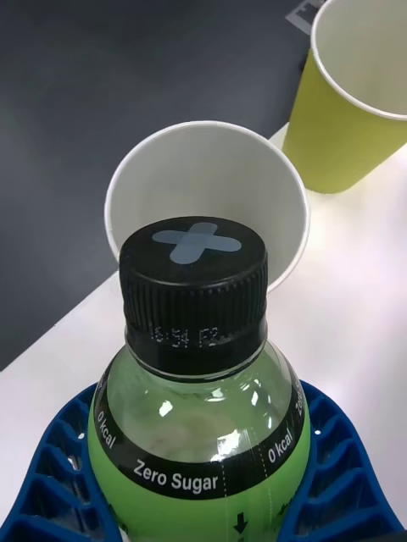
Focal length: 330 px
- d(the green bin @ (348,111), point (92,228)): 115.2 cm
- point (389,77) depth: 49.6 cm
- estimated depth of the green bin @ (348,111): 38.8 cm
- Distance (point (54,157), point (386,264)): 136.9 cm
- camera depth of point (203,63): 157.6 cm
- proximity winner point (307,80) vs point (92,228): Point (307,80)
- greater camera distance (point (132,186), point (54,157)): Point (54,157)
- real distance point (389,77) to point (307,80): 17.2 cm
